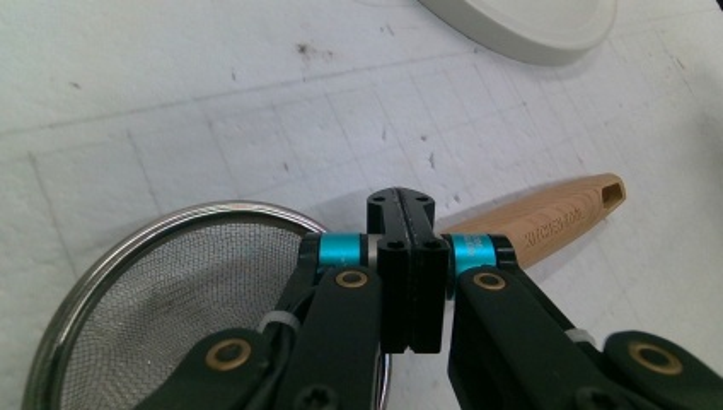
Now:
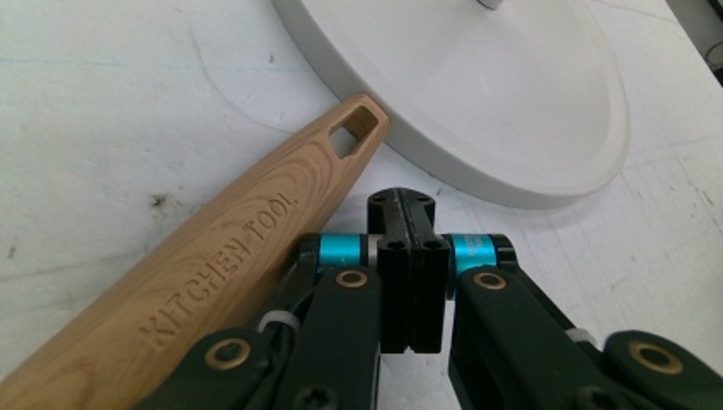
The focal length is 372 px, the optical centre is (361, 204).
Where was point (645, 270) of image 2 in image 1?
[630, 114]
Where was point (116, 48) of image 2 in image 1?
out of view
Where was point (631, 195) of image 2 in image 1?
[618, 59]
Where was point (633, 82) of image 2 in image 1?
out of view
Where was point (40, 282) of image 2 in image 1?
[252, 95]
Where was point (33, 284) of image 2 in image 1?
[249, 96]
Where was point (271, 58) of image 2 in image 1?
out of view
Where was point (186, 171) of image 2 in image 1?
[312, 30]
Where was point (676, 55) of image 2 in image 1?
out of view
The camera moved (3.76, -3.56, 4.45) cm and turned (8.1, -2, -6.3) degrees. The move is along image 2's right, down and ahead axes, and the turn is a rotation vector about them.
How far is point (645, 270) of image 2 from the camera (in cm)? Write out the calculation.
Match in image 1: (630, 114)
Lens distortion: small
With the camera's turn undone = (630, 114) rotated by (-8.1, 2, 6.3) degrees = (651, 197)
Disparity in y = 197 - 270 = -73 px
Pixels from centre = 197 - 204 = -7 px
Depth = (focal length × move down - pixels from centre × move ahead) / disparity = (372 × (-3.56) - (-7) × 4.45) / (-73) = (-1324.32 - (-31.15)) / (-73) = -1293.17 / (-73) = 17.7 cm
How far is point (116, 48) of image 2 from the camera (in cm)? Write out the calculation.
Match in image 1: out of view, so can't triangulate
Depth by eye ≈ 9.8 cm
